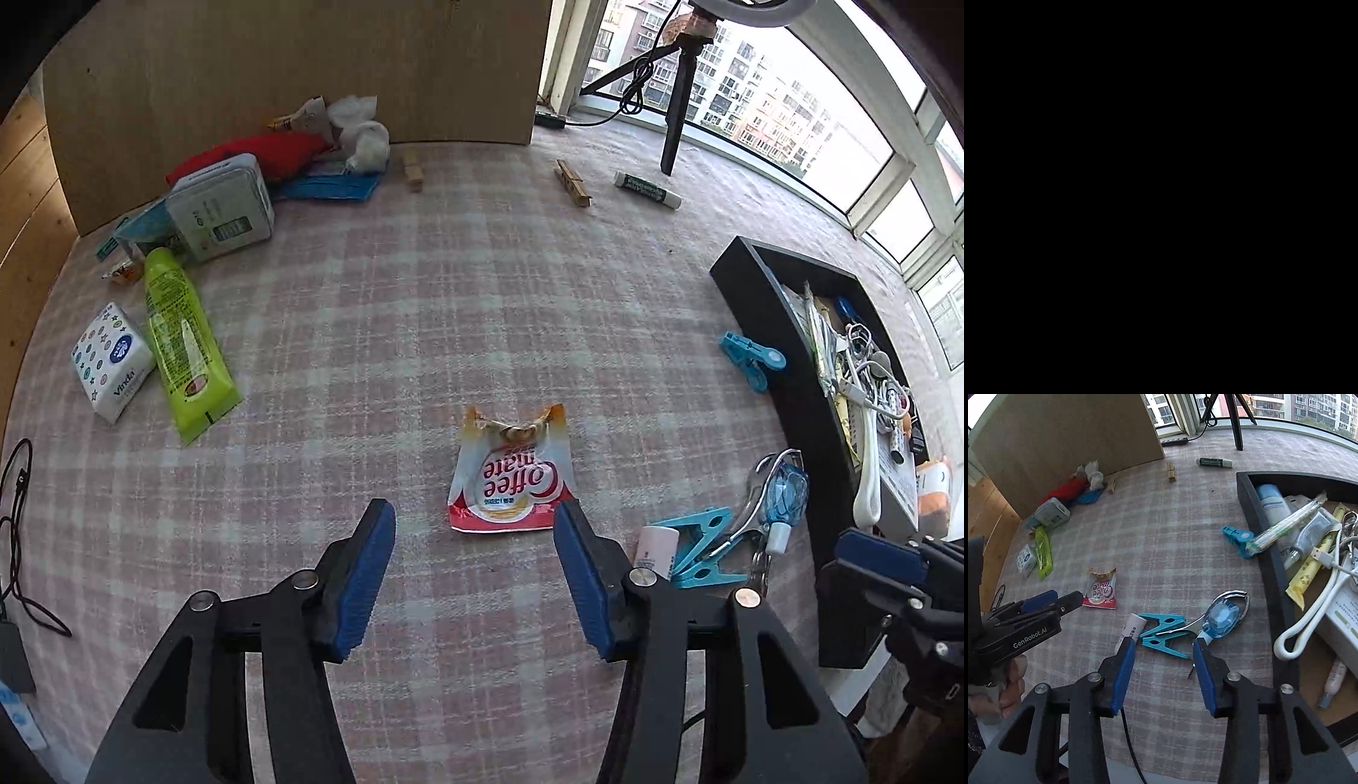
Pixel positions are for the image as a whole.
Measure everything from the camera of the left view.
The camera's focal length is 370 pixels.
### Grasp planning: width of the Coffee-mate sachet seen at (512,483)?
about 56mm

